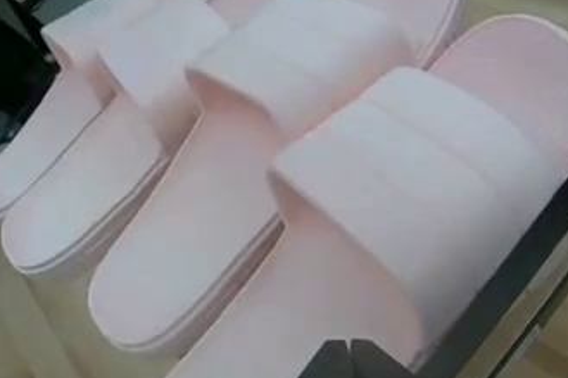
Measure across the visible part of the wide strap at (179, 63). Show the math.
Physical span ≈ 6.5 cm
Endpoints: (133, 101), (227, 25)
Span in pixels = √((227 − 133)² + (101 − 25)²) = 121 px
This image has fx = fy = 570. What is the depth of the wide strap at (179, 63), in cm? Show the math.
Distance from the camera = focal length × physical span ÷ span in pixels = 570 × 6.5 ÷ 121 = 30.6 cm
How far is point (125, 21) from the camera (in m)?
0.35
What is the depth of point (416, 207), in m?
0.18
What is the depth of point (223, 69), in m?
0.24
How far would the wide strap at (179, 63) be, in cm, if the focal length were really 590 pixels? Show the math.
Distance from the camera = focal length × physical span ÷ span in pixels = 590 × 6.5 ÷ 121 = 31.7 cm
